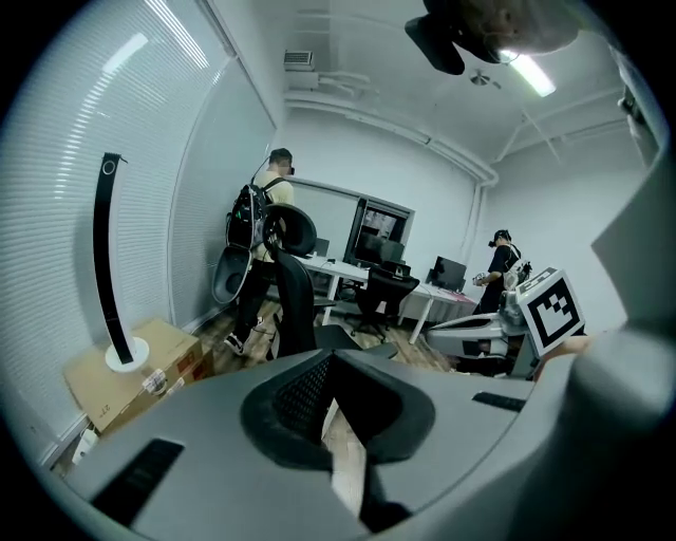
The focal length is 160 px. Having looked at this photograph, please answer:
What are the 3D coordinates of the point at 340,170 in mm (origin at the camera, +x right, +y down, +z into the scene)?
(91, -1407, 2028)

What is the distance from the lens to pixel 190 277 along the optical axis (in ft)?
3.536

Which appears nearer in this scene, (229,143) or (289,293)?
(289,293)

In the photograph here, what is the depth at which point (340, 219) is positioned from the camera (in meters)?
2.318

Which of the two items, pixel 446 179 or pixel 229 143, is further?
pixel 446 179

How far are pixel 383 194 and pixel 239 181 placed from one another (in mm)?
1852

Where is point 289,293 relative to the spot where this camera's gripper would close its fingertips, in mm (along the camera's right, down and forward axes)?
(-147, 18, 379)

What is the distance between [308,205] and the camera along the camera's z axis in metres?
2.256

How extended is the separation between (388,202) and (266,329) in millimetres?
2287

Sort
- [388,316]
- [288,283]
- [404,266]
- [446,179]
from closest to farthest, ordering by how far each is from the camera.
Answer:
[288,283] → [404,266] → [388,316] → [446,179]

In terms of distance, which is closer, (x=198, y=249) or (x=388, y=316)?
(x=198, y=249)

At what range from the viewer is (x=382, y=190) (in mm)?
2094

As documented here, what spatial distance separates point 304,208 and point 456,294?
2.672 meters

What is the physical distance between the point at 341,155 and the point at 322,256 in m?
1.468

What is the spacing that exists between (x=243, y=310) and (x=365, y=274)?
134.8 centimetres

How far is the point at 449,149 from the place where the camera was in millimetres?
1683

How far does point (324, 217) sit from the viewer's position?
2.301m

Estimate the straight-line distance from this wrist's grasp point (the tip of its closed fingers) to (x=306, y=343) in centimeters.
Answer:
46.9

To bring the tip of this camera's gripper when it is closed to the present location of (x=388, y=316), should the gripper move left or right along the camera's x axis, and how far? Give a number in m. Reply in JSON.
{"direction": "right", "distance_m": 0.611}

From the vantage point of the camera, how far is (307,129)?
1858 mm

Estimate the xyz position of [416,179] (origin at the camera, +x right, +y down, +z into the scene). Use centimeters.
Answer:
(123.3, -137.0, 203.9)

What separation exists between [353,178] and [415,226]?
45.62 inches

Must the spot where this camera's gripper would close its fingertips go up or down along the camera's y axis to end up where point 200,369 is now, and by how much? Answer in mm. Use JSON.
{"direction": "down", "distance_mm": 534}

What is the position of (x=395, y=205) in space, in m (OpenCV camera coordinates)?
(0.914, -0.971, 2.194)

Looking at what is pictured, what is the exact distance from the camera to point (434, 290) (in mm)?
1970

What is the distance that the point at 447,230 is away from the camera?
2.194m

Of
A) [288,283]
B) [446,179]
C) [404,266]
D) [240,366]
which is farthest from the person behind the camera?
[446,179]
